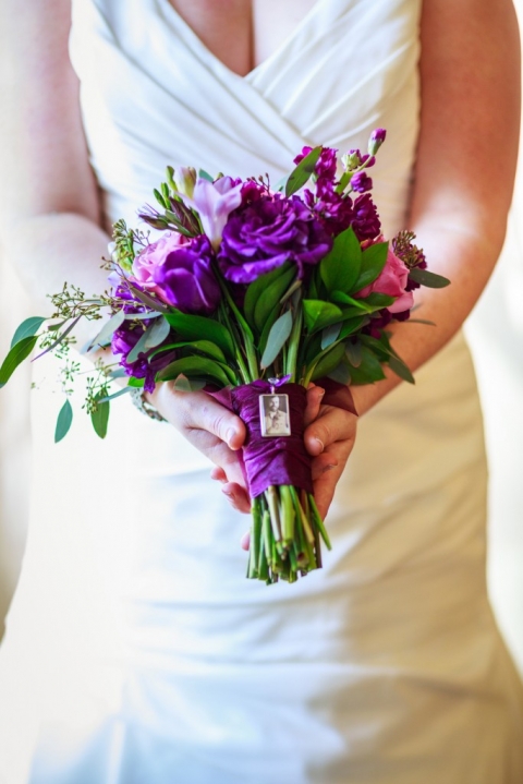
<question>Estimate the camera's range to the pink rose at x=391, y=285. In inches, please. Number only.</question>
<answer>37.9</answer>
<question>How far does the purple lisianthus bloom at x=271, y=238 lie from the point of view of this shot (inches)? Number only.</question>
<answer>35.2</answer>
<question>Which is at a greater distance from the camera, the spot at x=192, y=659 or the spot at x=254, y=203?</question>
<answer>spot at x=192, y=659</answer>
